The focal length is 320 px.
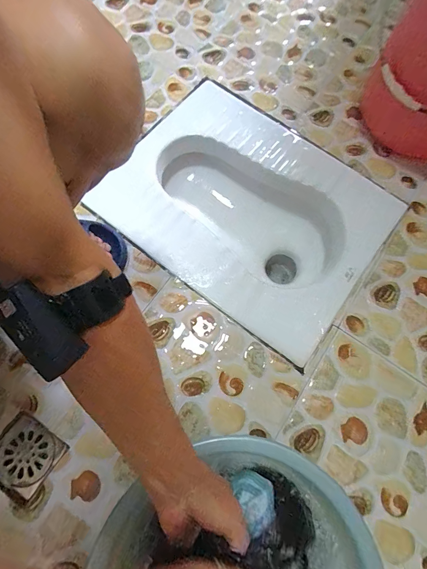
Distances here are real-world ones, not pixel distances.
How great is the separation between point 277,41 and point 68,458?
101.9cm

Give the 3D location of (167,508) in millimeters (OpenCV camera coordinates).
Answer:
(-45, 223, 316)

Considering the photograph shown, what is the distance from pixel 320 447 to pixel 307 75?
0.822 metres

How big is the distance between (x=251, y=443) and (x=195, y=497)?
10.8cm

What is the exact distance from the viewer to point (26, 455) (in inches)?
19.31

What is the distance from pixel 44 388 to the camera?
1.673 ft

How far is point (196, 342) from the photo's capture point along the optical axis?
0.549 metres

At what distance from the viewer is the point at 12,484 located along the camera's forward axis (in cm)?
47.4

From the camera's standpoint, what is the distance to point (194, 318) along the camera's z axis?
1.835 ft

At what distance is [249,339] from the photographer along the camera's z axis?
0.553m

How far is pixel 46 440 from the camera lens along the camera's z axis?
497 mm

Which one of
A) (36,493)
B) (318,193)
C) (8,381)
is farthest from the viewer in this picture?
(318,193)

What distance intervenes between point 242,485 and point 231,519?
0.049 m

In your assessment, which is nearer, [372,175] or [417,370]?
[417,370]

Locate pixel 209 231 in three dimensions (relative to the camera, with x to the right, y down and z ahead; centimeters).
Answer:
(-0.7, -10.6, 62.5)

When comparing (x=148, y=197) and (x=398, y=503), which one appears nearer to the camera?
(x=398, y=503)

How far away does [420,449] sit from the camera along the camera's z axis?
0.510 metres

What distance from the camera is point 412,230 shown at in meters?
0.639

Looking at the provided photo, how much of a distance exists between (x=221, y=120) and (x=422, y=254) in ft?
1.690

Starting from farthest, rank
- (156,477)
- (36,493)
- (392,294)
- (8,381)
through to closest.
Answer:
(392,294)
(8,381)
(36,493)
(156,477)

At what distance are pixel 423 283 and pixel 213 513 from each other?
0.538m

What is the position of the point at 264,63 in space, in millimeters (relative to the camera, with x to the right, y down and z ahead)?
(128, -553, 780)

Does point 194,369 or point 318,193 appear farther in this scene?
point 318,193
